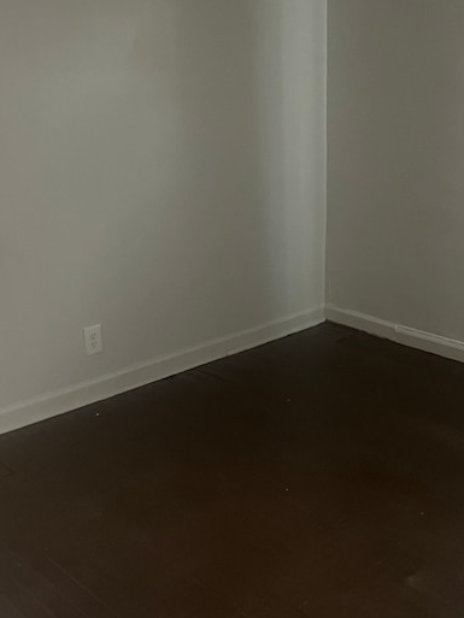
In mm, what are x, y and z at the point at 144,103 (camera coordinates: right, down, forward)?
(-340, -801, 3098)

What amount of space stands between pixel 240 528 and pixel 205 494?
8.7 inches

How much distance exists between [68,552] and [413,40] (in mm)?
2441

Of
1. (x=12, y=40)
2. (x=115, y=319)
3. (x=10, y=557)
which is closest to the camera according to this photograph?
(x=10, y=557)

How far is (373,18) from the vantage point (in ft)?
11.4

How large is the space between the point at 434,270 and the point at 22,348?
5.83ft

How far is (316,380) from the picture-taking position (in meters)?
3.34

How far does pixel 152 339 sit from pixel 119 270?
0.35 metres

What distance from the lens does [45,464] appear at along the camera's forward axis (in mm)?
2736

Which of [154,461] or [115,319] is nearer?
[154,461]

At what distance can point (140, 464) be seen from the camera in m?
2.71

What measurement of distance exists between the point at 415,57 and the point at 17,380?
209 centimetres

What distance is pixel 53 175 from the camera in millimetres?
2902

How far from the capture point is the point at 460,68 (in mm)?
3181

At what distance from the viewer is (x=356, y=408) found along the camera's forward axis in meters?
3.05

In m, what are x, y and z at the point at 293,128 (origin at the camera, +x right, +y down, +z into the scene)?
(0.29, -0.84, 3.67)

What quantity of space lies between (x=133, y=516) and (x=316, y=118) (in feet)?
7.03

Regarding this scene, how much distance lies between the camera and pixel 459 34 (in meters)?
3.15

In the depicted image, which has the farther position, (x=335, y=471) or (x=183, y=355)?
(x=183, y=355)

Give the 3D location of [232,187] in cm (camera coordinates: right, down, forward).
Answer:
(0, -53, 349)

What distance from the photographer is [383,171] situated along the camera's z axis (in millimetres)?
3602

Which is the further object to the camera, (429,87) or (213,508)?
(429,87)

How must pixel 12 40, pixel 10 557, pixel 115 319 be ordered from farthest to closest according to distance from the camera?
pixel 115 319
pixel 12 40
pixel 10 557
